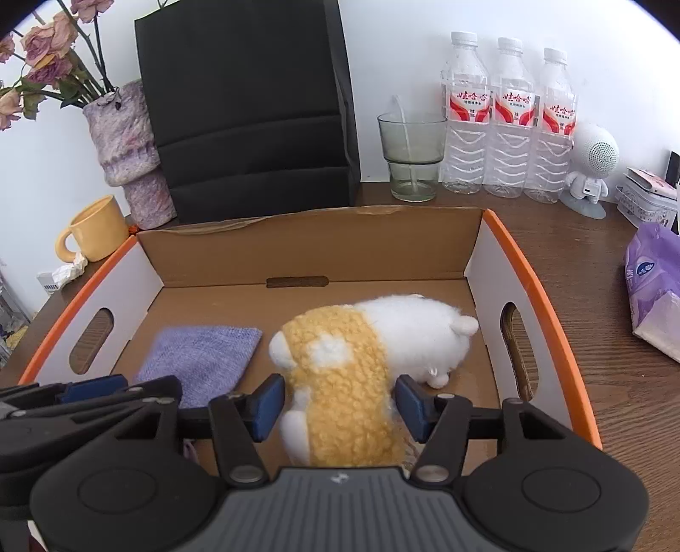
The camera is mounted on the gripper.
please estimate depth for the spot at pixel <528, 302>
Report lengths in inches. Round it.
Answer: roughly 6 inches
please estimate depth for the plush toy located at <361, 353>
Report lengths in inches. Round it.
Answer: roughly 6 inches
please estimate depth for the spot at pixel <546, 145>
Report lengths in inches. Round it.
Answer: roughly 12 inches
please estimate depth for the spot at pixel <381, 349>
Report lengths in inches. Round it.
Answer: roughly 6 inches
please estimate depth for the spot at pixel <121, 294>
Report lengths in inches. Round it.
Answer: roughly 10 inches
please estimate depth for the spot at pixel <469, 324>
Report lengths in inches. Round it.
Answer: roughly 7 inches
